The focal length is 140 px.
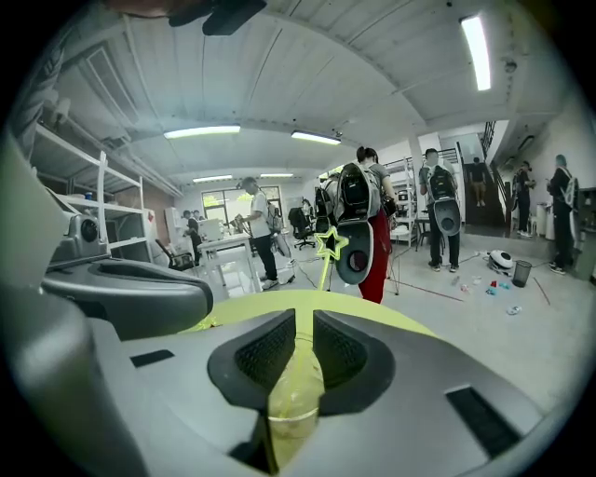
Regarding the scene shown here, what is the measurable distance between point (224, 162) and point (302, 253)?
352.4cm

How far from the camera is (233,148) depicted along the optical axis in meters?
2.99

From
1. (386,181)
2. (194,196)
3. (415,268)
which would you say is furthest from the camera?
(194,196)

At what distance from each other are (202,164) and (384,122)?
4890mm

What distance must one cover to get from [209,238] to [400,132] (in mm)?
4936

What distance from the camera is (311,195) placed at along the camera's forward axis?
17.239 ft

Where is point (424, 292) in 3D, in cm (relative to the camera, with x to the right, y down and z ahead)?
(154.2, 65.7, 135.3)

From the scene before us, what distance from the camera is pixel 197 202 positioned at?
450.0 centimetres

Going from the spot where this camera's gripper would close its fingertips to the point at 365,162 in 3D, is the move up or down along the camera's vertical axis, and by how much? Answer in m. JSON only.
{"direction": "up", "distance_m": 0.728}

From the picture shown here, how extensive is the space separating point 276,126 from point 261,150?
1.04m

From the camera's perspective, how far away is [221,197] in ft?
15.40

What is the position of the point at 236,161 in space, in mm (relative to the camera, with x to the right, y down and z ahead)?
(-1917, -2330, 3706)

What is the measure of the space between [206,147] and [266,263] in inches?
122.11

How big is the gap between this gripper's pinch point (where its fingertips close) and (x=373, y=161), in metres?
1.38

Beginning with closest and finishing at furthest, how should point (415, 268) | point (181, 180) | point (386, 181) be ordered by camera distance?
point (386, 181) → point (415, 268) → point (181, 180)

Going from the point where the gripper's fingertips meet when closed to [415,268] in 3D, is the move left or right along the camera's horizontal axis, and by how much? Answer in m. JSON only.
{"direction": "right", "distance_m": 1.923}

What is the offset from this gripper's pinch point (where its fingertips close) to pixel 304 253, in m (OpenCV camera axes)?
(0.141, 0.341, 3.648)

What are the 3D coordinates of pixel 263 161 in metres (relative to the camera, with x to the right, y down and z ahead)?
(-1.171, -2.465, 4.068)

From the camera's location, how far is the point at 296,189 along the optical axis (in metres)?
5.12

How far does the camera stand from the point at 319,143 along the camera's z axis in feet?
11.39

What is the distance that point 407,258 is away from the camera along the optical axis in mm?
2350

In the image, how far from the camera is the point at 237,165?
3.94 metres

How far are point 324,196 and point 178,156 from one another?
371.4 cm

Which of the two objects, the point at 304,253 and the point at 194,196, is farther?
the point at 194,196

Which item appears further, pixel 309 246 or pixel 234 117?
pixel 309 246

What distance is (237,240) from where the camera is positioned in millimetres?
1598

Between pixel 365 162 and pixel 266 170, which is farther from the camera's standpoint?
pixel 266 170
